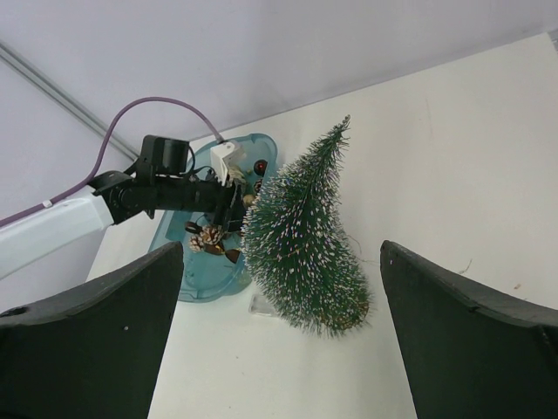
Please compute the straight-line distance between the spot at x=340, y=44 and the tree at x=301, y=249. roughly 60.4 cm
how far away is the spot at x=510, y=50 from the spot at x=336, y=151 roughly 64.9 cm
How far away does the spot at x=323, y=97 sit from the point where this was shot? roughly 83.7 cm
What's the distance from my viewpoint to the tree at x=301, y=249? roughly 25.6 cm
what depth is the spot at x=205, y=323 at roughly 65.3 cm
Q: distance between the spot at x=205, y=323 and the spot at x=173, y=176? roughly 28.8 cm
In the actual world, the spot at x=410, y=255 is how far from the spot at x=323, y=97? roughly 77.4 cm
